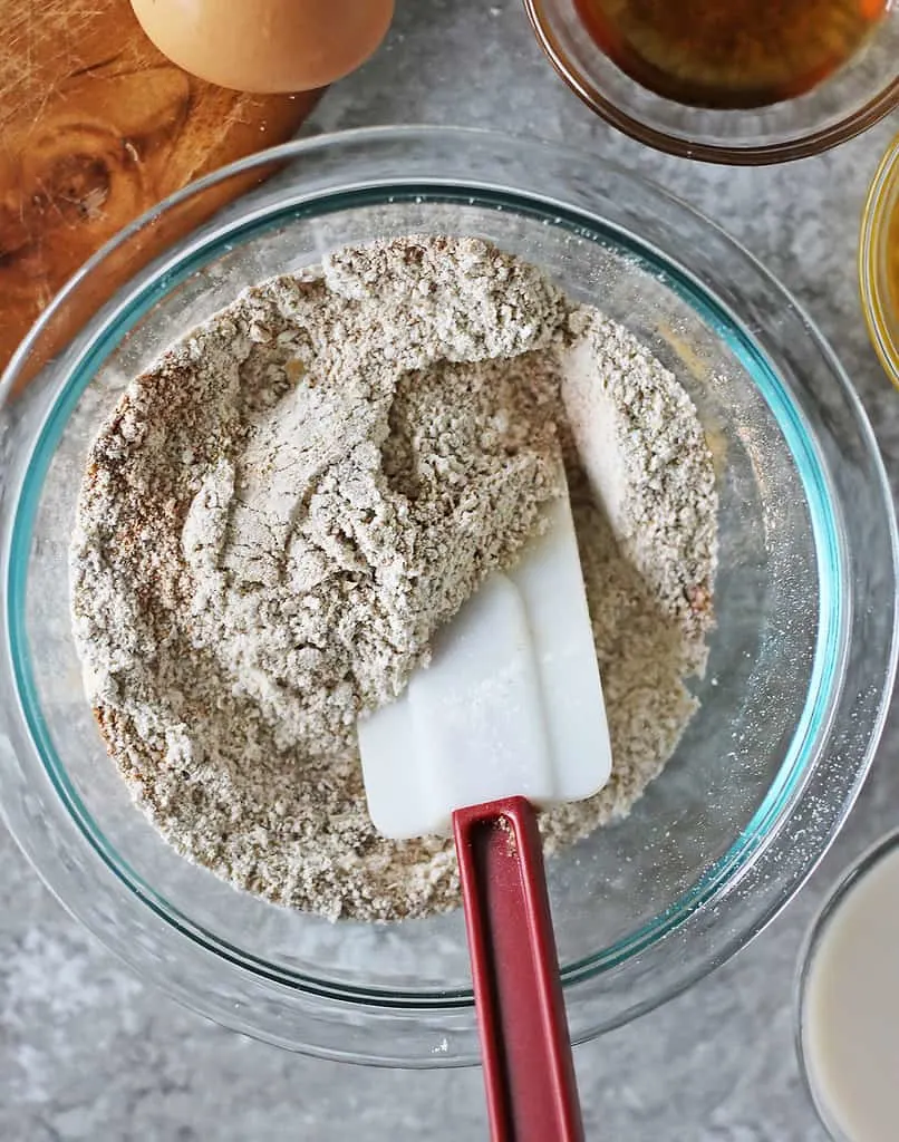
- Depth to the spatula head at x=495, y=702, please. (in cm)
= 42.0
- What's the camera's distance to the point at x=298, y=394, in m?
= 0.427
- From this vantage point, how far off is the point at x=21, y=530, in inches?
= 17.4
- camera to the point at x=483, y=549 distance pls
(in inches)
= 16.6
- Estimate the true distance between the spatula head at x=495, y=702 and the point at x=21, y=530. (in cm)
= 12.2
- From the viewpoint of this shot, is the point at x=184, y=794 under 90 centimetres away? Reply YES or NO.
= YES
